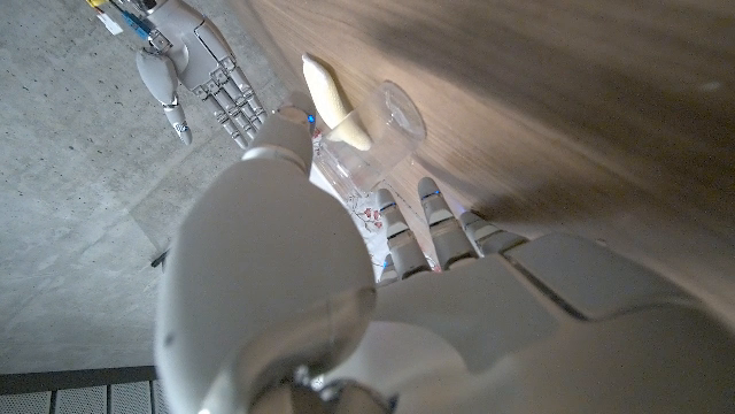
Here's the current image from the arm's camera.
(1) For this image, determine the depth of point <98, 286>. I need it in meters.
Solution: Its depth is about 1.018 m.
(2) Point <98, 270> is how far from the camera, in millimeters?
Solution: 981 mm, roughly.
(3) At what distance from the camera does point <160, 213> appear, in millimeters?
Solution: That's 976 mm.
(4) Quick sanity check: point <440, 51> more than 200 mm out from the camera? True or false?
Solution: false
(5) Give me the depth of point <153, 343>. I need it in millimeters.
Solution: Roughly 1378 mm from the viewpoint.
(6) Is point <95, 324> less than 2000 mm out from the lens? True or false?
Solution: true
